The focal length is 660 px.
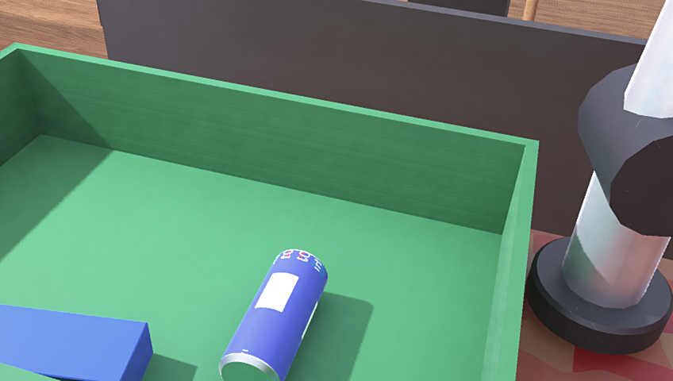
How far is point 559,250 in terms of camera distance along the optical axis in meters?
0.656

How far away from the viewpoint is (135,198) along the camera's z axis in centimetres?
74.3

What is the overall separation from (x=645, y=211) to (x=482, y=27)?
455mm

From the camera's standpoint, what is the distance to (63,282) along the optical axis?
25.04 inches

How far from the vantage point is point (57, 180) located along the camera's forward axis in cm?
76.2

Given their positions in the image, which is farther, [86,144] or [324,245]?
[86,144]

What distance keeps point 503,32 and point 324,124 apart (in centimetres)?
33.5

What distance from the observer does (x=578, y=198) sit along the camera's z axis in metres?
1.005

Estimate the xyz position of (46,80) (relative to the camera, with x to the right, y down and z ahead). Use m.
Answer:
(-0.340, -0.129, 0.780)

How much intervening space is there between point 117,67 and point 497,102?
52.0cm

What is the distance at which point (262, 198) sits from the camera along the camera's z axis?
0.752 m

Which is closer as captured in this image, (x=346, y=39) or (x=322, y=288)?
(x=322, y=288)

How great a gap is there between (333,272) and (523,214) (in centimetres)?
19.9

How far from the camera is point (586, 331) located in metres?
0.587

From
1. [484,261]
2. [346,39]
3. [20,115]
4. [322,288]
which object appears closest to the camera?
[322,288]

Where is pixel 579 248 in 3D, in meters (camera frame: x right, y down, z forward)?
(0.217, 0.052, 0.592)

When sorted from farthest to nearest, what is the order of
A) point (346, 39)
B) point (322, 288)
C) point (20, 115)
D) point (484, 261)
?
1. point (346, 39)
2. point (20, 115)
3. point (484, 261)
4. point (322, 288)

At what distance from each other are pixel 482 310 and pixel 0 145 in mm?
570

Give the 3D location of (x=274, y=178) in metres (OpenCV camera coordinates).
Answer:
(-0.072, -0.014, 0.766)

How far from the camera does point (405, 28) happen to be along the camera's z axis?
930mm

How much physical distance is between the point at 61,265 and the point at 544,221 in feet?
2.350

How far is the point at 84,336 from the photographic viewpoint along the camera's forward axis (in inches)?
21.13

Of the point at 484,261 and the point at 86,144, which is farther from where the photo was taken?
the point at 86,144
